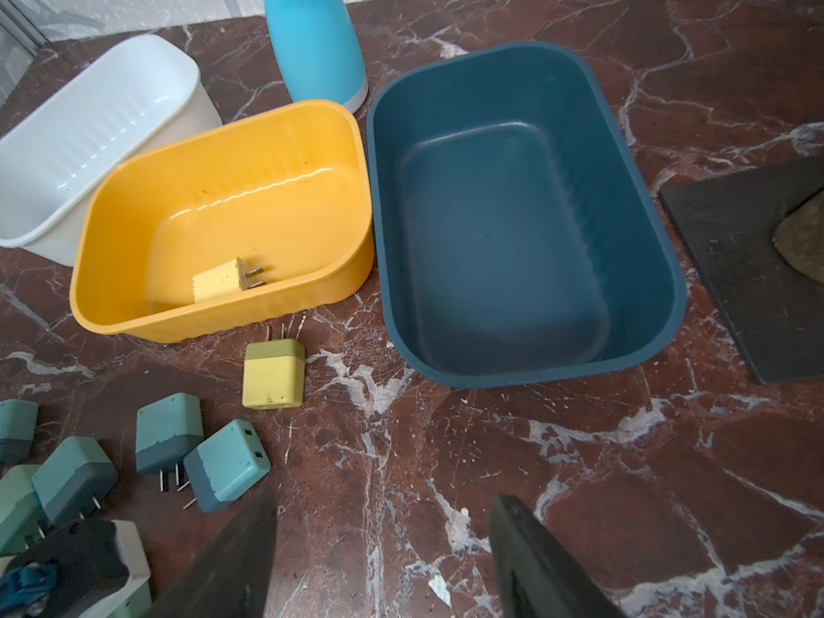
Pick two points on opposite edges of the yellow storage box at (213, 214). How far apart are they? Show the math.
Real span ≈ 16.7 cm
Endpoints: (194, 137), (242, 325)
Span in pixels = √((242 − 194)² + (325 − 137)²) = 194 px
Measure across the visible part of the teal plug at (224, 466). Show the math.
Real span ≈ 4.4 cm
Endpoints: (206, 439), (243, 492)
Span in pixels = √((243 − 206)² + (492 − 439)²) = 65 px
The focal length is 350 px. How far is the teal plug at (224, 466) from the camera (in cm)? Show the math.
Distance = focal length × real span ÷ span in pixels = 350 × 4.4 ÷ 65 = 23.7 cm
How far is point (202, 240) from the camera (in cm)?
34.5
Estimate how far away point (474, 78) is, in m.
0.287
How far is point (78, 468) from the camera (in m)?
0.260
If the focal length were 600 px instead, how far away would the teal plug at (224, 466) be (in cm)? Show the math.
Distance = focal length × real span ÷ span in pixels = 600 × 4.4 ÷ 65 = 40.6 cm
